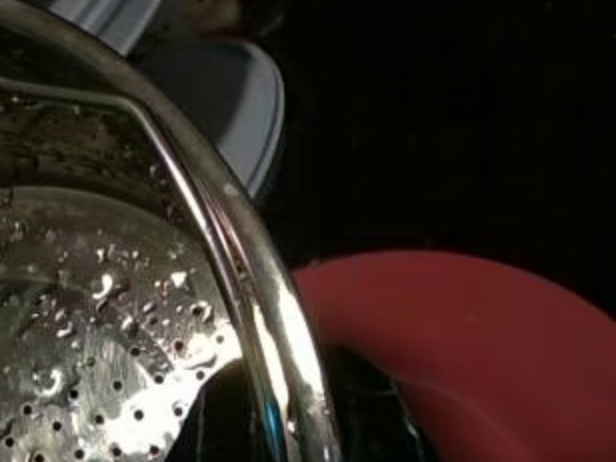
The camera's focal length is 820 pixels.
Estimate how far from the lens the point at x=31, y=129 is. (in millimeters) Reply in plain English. About 124 mm from the camera.
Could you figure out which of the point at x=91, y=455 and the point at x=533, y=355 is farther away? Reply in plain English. The point at x=533, y=355 is the more distant one.
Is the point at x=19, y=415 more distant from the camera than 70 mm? yes
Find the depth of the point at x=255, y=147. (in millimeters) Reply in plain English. 354 mm, roughly.
